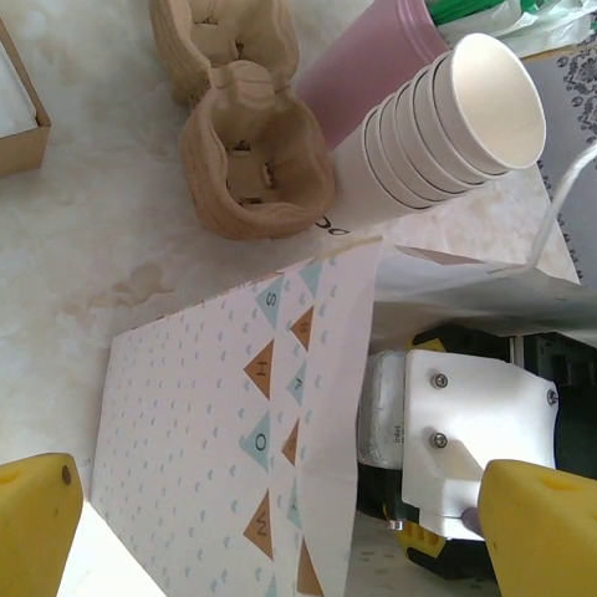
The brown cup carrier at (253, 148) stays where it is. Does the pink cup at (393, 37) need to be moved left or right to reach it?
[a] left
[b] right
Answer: [a] left
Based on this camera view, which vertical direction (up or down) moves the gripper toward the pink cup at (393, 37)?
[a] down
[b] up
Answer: [b] up
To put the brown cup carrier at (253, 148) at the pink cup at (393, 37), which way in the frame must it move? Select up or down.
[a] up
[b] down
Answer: [a] up
